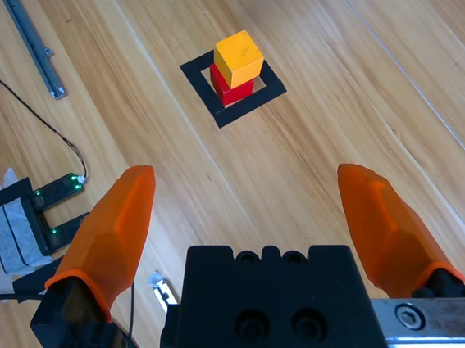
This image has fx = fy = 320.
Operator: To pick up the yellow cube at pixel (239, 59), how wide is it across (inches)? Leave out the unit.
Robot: 2.0
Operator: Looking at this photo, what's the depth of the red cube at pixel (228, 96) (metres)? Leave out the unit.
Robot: 0.392
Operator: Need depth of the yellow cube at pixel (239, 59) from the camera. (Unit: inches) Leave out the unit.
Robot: 13.4
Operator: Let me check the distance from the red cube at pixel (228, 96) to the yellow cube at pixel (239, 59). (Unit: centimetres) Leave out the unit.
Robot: 6.0
